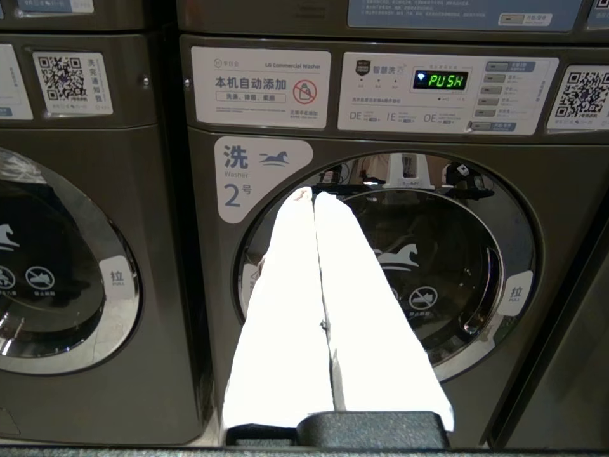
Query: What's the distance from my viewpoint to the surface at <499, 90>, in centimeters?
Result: approx. 57.5 cm
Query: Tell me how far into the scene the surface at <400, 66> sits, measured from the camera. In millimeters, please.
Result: approx. 553 mm
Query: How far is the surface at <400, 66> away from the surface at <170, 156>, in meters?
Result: approx. 0.378 m
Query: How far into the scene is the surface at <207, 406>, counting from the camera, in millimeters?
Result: approx. 1088 mm
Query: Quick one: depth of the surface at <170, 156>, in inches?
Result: approx. 26.6 in
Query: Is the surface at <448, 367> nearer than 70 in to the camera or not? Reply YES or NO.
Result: YES
